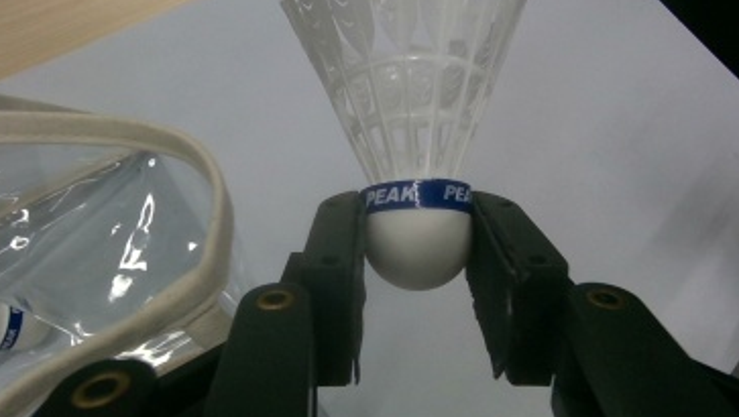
1. Is the shuttlecock at (x=414, y=108) more in the foreground than point (x=652, y=277)? Write 1 for yes and 0 for no.
1
2. Is point (x=412, y=74) more in the foreground than point (x=302, y=118)? Write 1 for yes and 0 for no.
1
3. Is point (x=119, y=348) more in the foreground than point (x=678, y=224)? Write 1 for yes and 0 for no.
1
4. What's the range from the camera to point (x=39, y=206)?
Depth: 27.8cm.
5. Can you measure the shuttlecock at (x=414, y=108) to point (x=39, y=206)?
28.6cm or so.
